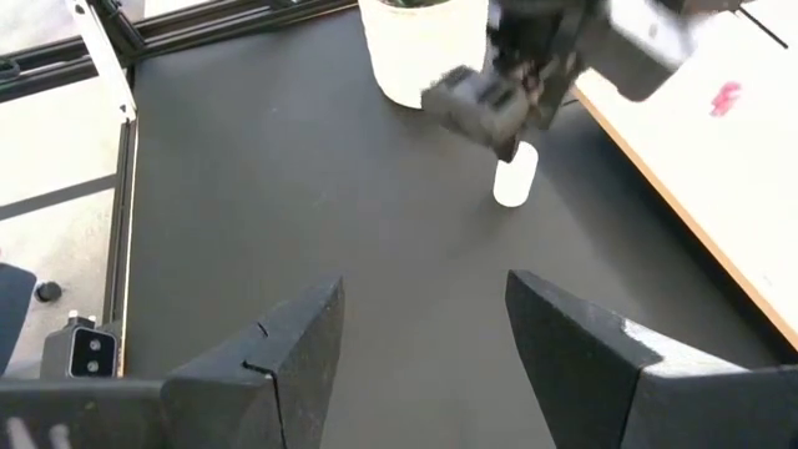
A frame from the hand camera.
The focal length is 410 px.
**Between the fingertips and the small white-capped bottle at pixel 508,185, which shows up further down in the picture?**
the fingertips

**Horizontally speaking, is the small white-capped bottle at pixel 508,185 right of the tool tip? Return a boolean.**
true

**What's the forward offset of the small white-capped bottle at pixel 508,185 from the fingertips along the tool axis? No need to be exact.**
10 in

